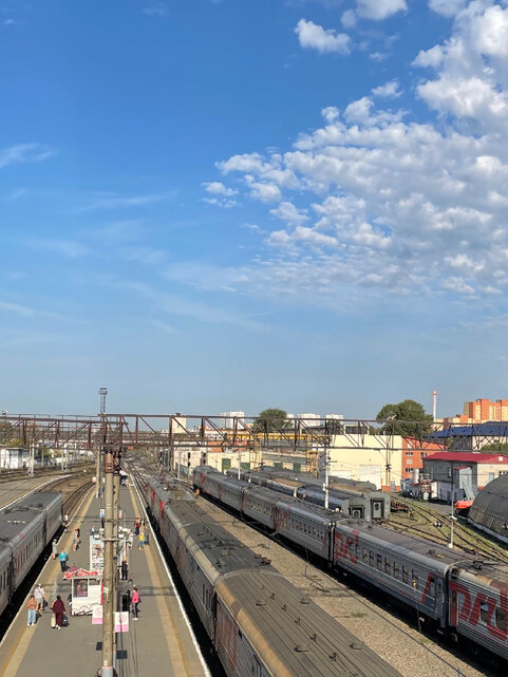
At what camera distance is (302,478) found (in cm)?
6195

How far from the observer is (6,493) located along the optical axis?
6577 cm

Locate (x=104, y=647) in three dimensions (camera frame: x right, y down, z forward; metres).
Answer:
(-3.69, 7.68, 18.52)

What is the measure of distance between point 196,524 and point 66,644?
30.8ft

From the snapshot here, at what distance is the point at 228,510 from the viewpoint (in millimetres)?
63438

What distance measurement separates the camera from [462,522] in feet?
179

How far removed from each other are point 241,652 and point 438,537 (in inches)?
1240

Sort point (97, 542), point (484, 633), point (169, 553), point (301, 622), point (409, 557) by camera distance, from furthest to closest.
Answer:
1. point (169, 553)
2. point (97, 542)
3. point (409, 557)
4. point (484, 633)
5. point (301, 622)

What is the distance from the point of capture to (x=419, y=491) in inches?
2939

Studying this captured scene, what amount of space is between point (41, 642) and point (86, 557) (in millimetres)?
16049

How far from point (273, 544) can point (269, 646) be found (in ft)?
105

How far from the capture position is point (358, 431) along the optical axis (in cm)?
4978

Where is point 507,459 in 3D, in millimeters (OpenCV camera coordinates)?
(21639, 10483, 62811)

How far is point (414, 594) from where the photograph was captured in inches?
962

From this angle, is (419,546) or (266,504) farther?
(266,504)

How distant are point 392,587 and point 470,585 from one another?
617 cm

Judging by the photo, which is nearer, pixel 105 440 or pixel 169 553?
pixel 105 440

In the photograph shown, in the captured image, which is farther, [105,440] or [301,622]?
[105,440]

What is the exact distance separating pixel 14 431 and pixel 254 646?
55.6 m

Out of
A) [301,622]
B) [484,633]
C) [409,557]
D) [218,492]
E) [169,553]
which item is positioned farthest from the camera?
[218,492]

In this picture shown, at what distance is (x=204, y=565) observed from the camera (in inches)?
930

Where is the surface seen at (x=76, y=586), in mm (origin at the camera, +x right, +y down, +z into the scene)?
(-6698, 9506, 28836)

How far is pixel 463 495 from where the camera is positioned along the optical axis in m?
63.1
